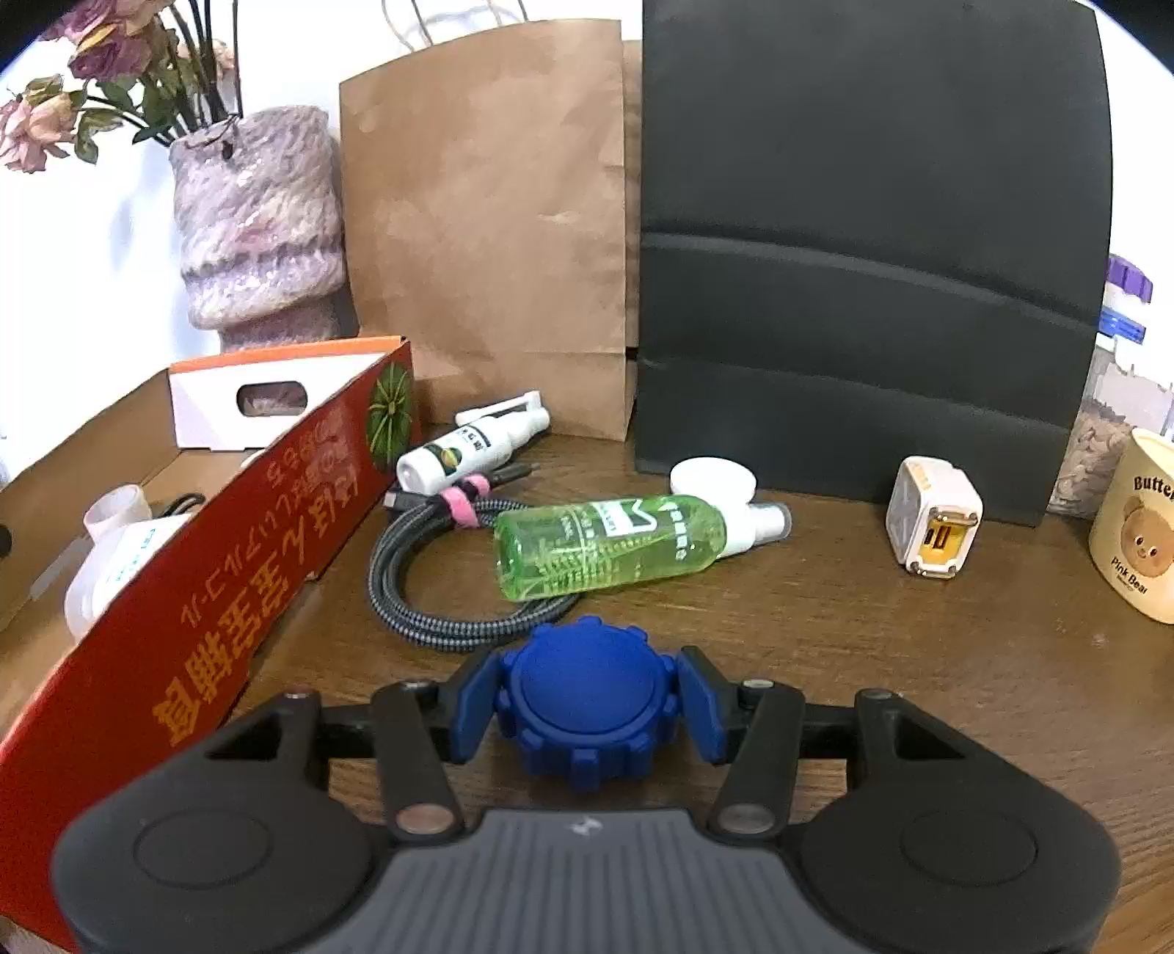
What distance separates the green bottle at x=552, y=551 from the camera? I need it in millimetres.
It's 188 mm away.

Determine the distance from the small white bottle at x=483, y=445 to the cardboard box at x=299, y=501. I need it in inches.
Roughly 4.3 in.

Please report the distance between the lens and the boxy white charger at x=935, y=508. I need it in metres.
That's 0.207 m.

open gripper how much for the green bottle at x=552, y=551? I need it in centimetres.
Around 3.1 cm across.

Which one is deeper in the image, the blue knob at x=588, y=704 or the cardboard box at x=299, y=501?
The cardboard box lies farther out.

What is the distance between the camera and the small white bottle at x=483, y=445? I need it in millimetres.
The camera is 288 mm from the small white bottle at x=483, y=445.

